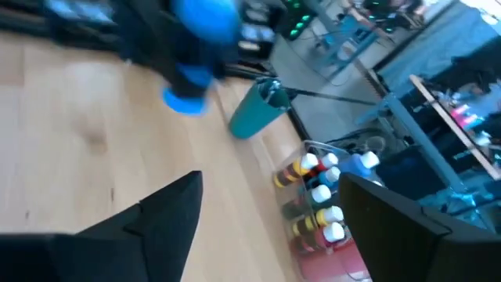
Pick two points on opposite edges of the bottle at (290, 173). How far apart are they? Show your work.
True size ~ 10.6 cm
Endpoints: (274, 184), (316, 157)
Size in pixels = sqrt((316 - 274)**2 + (184 - 157)**2) = 50 px
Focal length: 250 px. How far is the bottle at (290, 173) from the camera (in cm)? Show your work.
Depth = focal length * true size / size in pixels = 250 * 10.6 / 50 = 53.0 cm
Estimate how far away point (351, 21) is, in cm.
320.0
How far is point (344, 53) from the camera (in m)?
3.65
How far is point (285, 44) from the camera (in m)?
3.45
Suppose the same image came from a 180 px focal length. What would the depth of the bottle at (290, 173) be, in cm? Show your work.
Depth = focal length * true size / size in pixels = 180 * 10.6 / 50 = 38.2 cm
